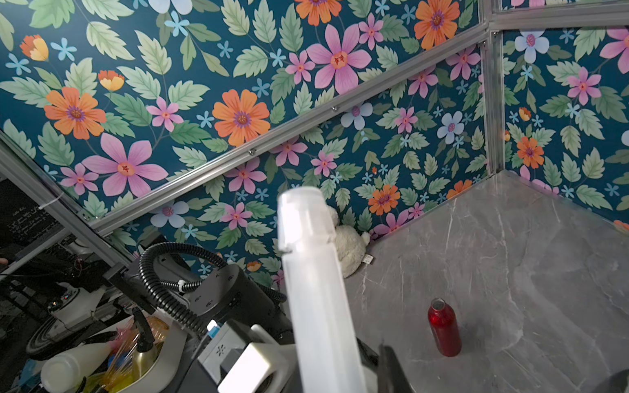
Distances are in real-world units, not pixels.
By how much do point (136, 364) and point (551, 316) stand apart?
89.8 cm

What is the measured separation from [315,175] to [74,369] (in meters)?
0.750

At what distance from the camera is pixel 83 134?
582mm

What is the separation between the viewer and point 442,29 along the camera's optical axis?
0.639m

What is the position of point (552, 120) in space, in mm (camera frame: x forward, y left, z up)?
(598, -555, 165)

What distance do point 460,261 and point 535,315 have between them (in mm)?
178

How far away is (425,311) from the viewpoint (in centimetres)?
57.5

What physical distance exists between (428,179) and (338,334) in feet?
2.691

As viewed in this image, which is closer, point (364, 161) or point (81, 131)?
point (81, 131)

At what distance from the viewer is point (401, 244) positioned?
2.453ft

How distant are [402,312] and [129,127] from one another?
2.224 ft

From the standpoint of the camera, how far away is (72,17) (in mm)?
513

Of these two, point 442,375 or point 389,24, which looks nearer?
point 442,375

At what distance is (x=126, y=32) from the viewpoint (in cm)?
53.4

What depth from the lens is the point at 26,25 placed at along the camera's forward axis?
0.507 metres

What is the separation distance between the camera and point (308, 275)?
0.075m

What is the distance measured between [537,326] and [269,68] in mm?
702

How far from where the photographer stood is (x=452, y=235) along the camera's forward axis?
2.270ft

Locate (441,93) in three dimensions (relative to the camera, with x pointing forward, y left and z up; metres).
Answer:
(0.707, -0.338, 0.253)

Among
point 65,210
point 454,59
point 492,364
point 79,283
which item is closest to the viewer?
point 492,364

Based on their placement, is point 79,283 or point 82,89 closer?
point 82,89

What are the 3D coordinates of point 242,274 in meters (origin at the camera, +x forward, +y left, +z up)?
(0.289, 0.072, -0.076)

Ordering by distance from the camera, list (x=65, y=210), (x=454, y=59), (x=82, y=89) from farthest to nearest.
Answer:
(x=454, y=59) > (x=65, y=210) > (x=82, y=89)
